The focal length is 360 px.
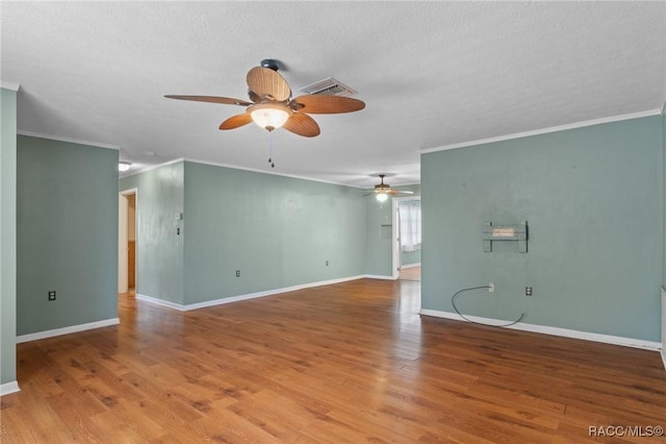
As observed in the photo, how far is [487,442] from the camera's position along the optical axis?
2086mm

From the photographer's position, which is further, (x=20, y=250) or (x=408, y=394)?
(x=20, y=250)

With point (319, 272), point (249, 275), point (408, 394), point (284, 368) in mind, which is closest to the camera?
point (408, 394)

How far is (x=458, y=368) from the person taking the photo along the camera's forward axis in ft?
10.5

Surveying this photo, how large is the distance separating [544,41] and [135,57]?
2.66 m

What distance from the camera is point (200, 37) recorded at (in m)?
2.15

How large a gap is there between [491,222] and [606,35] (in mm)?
2775

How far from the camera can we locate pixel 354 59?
243cm

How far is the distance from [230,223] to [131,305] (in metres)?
2.14

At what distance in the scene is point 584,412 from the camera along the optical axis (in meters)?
2.42

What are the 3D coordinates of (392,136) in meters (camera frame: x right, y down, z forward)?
(0.74, -1.06, 4.41)

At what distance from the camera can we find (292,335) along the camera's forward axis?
429cm

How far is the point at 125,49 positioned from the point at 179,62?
0.32 meters

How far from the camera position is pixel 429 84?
289 cm

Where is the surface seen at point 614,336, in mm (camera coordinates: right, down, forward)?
(3016, 1221, 3814)

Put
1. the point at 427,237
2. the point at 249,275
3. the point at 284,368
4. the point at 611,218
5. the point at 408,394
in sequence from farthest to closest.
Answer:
the point at 249,275 > the point at 427,237 > the point at 611,218 > the point at 284,368 > the point at 408,394

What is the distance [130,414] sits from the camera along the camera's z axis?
2.44 metres

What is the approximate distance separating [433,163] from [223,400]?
13.3 ft

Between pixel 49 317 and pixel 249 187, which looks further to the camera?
pixel 249 187

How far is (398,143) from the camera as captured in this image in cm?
478

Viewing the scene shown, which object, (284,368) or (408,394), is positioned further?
(284,368)

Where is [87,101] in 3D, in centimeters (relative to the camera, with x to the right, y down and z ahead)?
(-223, -109, 324)

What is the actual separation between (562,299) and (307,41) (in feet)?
13.0
